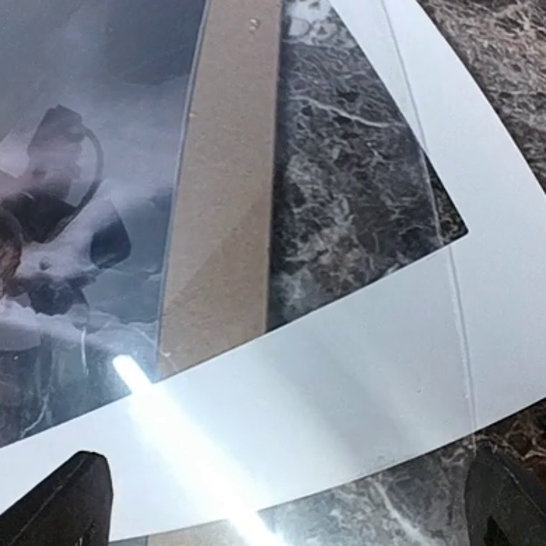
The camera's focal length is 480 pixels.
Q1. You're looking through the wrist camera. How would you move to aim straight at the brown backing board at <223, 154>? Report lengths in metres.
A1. left 0.022 metres; up 0.044 metres

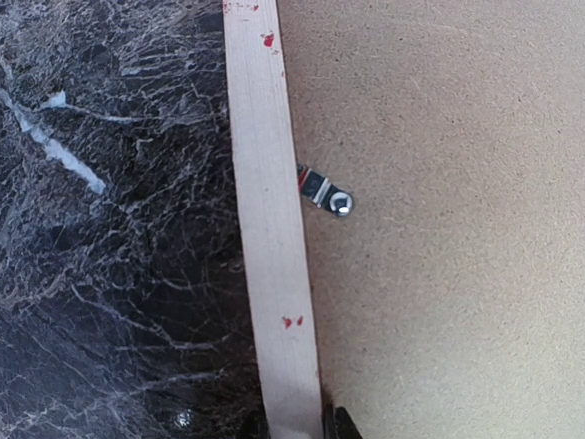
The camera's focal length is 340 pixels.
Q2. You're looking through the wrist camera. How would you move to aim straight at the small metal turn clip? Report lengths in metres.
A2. right 0.008 metres; up 0.059 metres

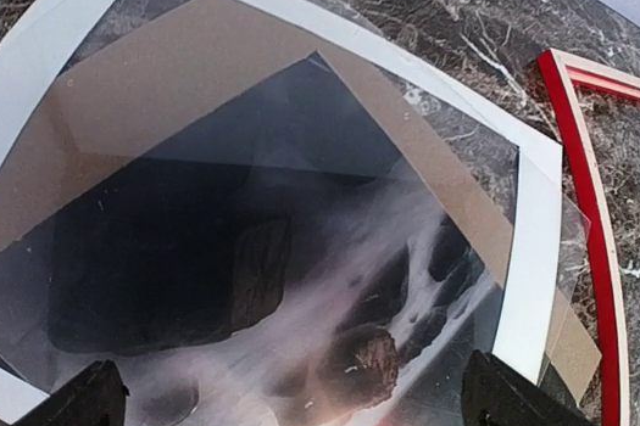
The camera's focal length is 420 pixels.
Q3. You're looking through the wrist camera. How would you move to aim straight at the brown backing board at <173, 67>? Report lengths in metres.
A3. left 0.068 metres; up 0.045 metres

